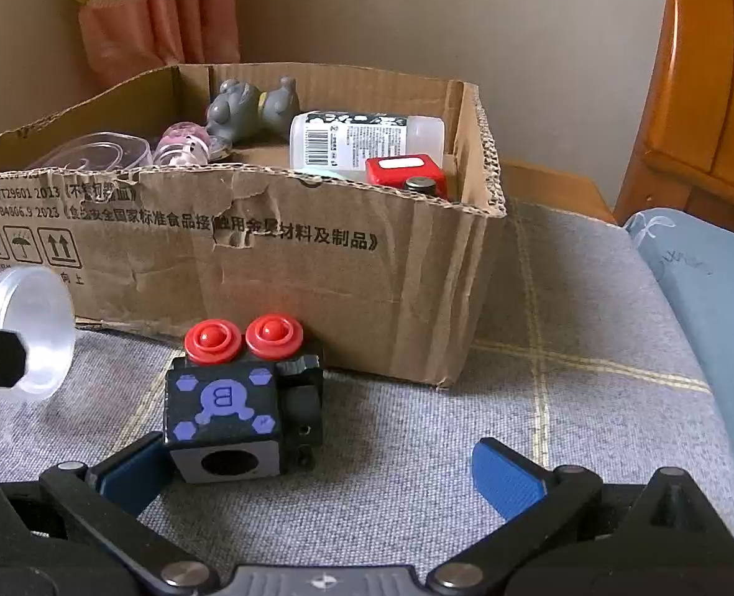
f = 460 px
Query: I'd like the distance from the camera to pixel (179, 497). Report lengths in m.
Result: roughly 0.128 m
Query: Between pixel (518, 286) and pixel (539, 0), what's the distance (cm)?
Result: roughly 70.0 cm
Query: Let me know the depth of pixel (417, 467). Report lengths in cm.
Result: roughly 14.7 cm
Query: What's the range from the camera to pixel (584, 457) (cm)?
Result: roughly 15.3 cm
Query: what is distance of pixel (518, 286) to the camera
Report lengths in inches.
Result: roughly 9.2 in
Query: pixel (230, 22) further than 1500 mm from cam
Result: no
